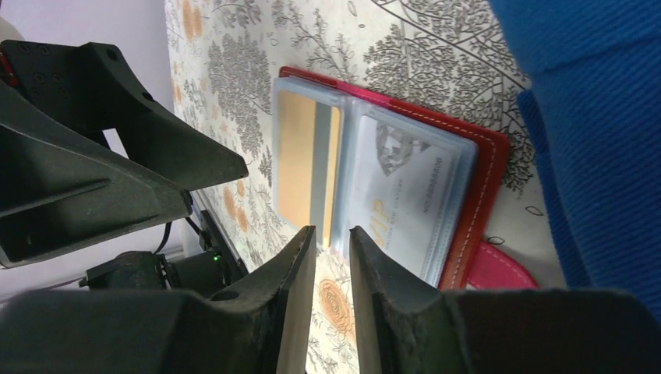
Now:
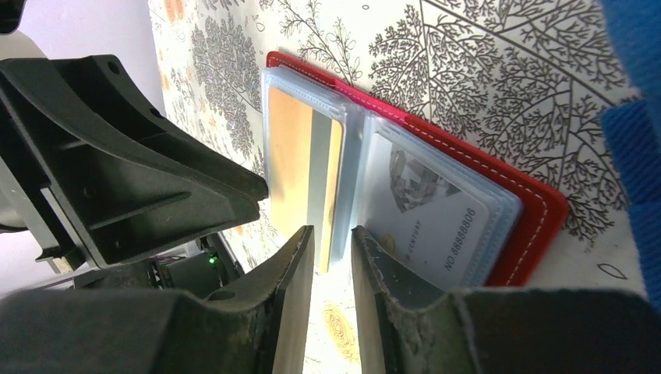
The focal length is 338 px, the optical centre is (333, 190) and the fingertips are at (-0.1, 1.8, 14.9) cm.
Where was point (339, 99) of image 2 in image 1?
[339, 94]
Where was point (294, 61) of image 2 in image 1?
[302, 72]
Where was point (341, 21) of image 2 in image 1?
[343, 36]
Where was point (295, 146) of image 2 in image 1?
[300, 139]
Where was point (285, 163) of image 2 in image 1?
[291, 155]
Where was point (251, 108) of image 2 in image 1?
[262, 112]
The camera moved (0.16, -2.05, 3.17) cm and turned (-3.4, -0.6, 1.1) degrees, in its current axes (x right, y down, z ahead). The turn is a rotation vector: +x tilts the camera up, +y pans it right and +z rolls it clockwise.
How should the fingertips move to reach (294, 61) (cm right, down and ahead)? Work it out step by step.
In image 1: (302, 72)
Lens distortion: small, but there's too little parallax to triangulate reliably
Estimated depth ≈ 17.1 cm
Right of the camera = (x − centre x) × depth ÷ focal length = (294 − 333) × 17.1 ÷ 338 = -2.0 cm
Down from the camera = (y − centre y) × depth ÷ focal length = (61 − 190) × 17.1 ÷ 338 = -6.5 cm
From the fingertips = (right, down, depth) − fingertips = (-2.0, -6.5, 17.1) − (-0.1, 1.8, 14.9) = (-1.9, -8.3, 2.2) cm
Between the fingers? no
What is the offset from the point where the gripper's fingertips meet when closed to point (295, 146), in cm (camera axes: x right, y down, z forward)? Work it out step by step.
In image 1: (300, 139)
Lens distortion: small
With the camera's turn undone = (300, 139) rotated by (3.4, 0.6, -1.1) degrees = (302, 119)
Parallax in y = 119 − 146 = -27 px
Pixels from centre = 119 − 190 = -71 px
Depth = (focal length × move down − pixels from centre × move ahead) ÷ parallax = (338 × (-2.05) − (-71) × 3.17) ÷ (-27) = (-692.9 − (-225.07)) ÷ (-27) = -467.83 ÷ (-27) = 17.3 cm
Right of the camera = (x − centre x) × depth ÷ focal length = (295 − 333) × 17.3 ÷ 338 = -1.9 cm
Down from the camera = (y − centre y) × depth ÷ focal length = (146 − 190) × 17.3 ÷ 338 = -2.3 cm
From the fingertips = (right, down, depth) − fingertips = (-1.9, -2.3, 17.3) − (-0.1, 1.8, 14.9) = (-1.8, -4.1, 2.4) cm
Between the fingers? no
